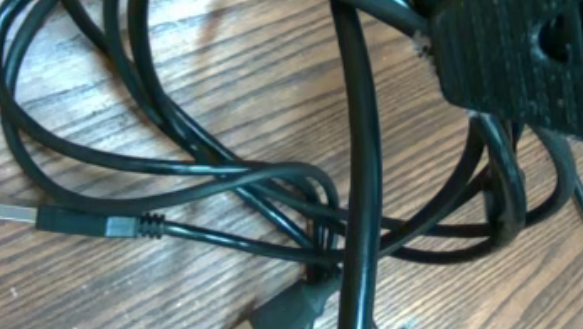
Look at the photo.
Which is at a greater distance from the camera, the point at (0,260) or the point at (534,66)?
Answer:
point at (0,260)
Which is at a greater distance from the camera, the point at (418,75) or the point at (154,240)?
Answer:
point at (418,75)
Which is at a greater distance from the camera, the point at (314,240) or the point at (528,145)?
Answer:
point at (528,145)
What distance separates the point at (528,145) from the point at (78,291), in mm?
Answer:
197
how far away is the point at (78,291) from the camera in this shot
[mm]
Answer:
186
